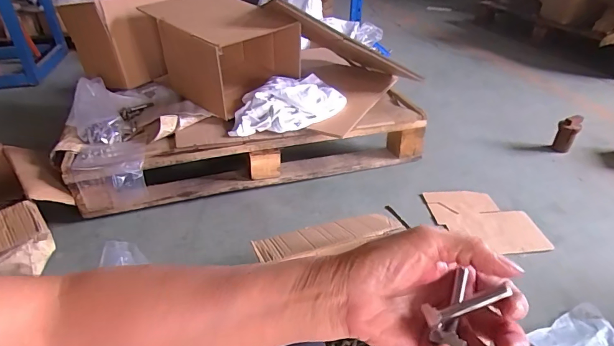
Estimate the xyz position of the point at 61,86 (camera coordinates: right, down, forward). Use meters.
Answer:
(-1.242, -0.437, 1.942)

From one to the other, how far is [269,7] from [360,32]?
1.334 m

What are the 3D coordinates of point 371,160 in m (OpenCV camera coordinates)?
(0.223, -0.044, 1.363)

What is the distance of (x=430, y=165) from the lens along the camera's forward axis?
1.349m

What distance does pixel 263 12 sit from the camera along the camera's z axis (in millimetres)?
1246

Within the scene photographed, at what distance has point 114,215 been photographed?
1.117 meters

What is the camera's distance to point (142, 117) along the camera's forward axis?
124.0 cm

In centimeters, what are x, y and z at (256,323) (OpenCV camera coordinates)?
(-3.4, 10.0, 25.8)

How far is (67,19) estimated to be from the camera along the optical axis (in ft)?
4.335

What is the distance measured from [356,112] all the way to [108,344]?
1.075m

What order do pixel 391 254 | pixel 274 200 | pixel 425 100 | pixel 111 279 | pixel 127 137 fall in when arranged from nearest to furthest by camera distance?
pixel 391 254, pixel 111 279, pixel 127 137, pixel 274 200, pixel 425 100

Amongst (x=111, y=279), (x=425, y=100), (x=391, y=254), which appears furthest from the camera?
(x=425, y=100)

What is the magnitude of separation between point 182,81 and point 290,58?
1.317ft

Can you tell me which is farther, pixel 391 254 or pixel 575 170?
pixel 575 170

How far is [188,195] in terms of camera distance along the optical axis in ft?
3.850

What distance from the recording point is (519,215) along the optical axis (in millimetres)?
1114

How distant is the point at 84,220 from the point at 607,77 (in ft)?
8.235

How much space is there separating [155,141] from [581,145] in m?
1.466

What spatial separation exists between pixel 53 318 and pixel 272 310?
0.501ft

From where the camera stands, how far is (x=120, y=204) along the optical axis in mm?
1100

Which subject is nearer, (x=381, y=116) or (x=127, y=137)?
(x=127, y=137)

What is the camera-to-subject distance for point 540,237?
1021 millimetres

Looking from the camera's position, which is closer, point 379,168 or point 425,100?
point 379,168
